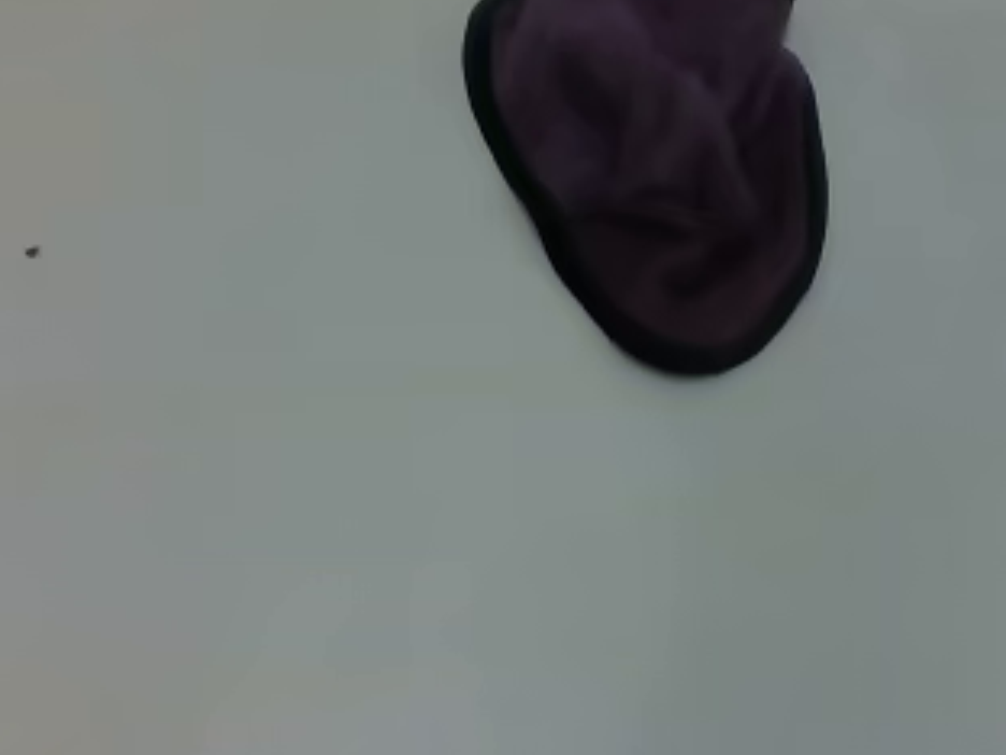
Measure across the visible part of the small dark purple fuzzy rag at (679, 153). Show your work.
True size ~ 12.5 cm
Opposite edges: (466, 66), (824, 213)
Size in pixels = sqrt((824 - 466)**2 + (213 - 66)**2) = 387 px
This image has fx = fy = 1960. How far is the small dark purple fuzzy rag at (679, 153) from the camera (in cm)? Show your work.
Distance = focal length * true size / size in pixels = 1960 * 12.5 / 387 = 63.3 cm
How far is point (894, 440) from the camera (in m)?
0.571
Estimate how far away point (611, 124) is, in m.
0.595
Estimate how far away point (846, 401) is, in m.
0.577
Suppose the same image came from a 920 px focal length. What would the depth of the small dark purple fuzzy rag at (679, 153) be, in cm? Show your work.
Distance = focal length * true size / size in pixels = 920 * 12.5 / 387 = 29.7 cm
